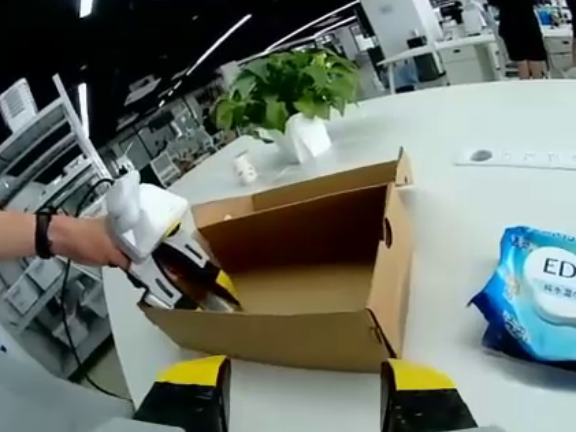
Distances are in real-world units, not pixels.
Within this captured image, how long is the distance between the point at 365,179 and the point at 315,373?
0.971 ft

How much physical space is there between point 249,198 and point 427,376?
49.2 cm

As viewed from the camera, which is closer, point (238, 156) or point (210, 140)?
point (238, 156)

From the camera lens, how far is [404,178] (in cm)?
32.0

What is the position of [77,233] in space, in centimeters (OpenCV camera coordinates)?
(-23.8, 1.7, 26.2)

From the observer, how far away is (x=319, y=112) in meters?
0.649

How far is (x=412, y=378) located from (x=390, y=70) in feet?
13.392

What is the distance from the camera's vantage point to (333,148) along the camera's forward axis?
757 millimetres

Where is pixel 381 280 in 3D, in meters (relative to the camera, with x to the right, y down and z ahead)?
(0.061, 0.043, 0.180)

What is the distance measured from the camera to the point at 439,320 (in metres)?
0.215

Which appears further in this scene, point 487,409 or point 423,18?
point 423,18

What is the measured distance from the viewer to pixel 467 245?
0.268m

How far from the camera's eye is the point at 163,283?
28.9 centimetres

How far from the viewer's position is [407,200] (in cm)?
39.3

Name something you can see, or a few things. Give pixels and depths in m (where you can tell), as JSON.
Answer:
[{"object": "box", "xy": [307, 278], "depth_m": 0.351}, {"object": "blue wipes pack", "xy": [573, 298]}, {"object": "potted plant", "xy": [293, 100], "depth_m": 0.640}]

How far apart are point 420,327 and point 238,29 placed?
19.423ft

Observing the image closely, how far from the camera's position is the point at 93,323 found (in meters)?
1.978

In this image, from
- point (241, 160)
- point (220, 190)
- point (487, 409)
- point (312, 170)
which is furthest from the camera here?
point (220, 190)
